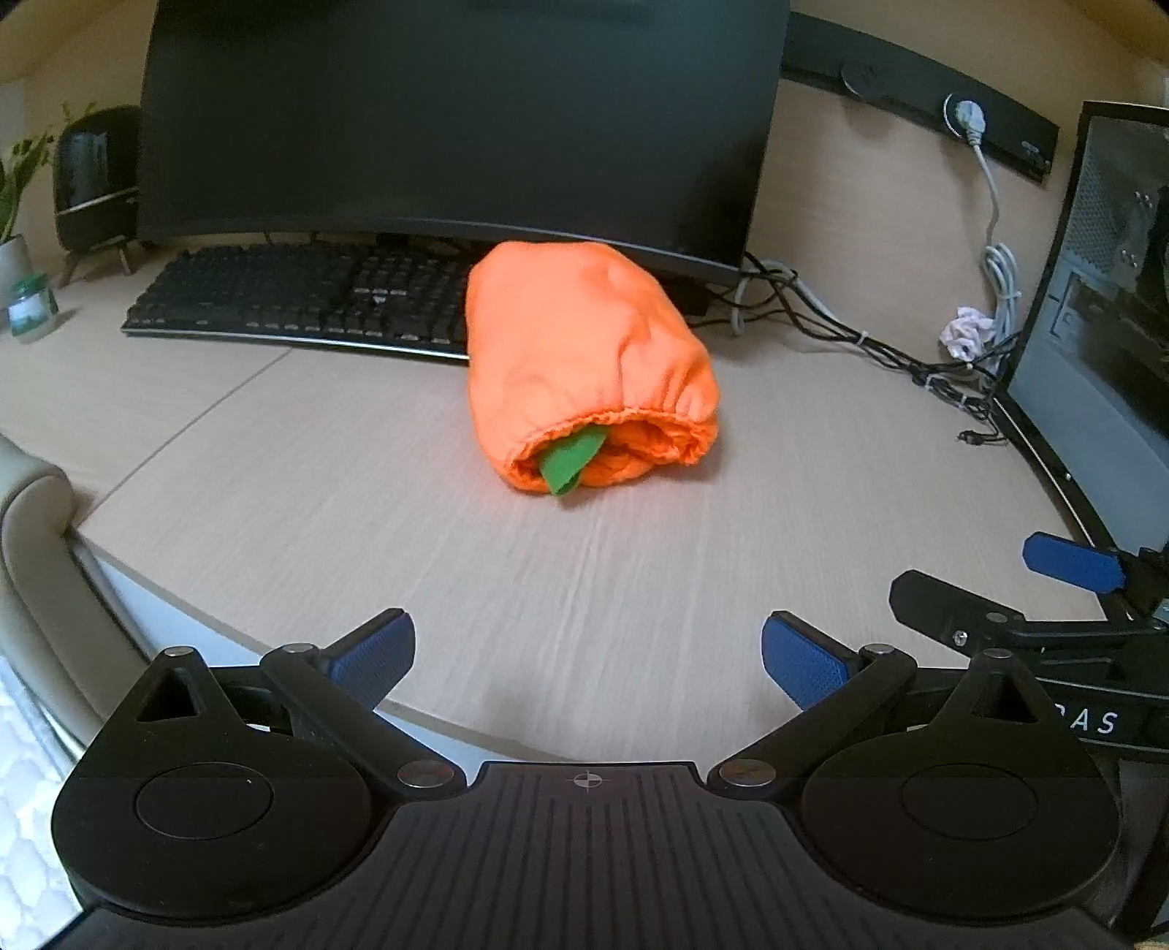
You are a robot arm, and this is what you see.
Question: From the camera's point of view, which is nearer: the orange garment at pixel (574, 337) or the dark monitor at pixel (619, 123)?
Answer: Pretty sure it's the orange garment.

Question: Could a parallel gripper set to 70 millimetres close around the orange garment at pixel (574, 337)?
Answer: Nope.

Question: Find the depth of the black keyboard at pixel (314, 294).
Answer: 432 millimetres from the camera.

